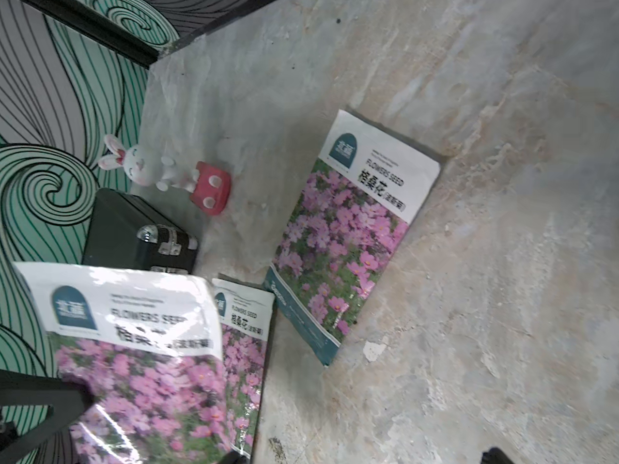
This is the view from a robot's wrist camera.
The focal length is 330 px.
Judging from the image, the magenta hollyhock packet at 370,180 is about 16.7cm long.
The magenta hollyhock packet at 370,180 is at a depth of 25.9cm.
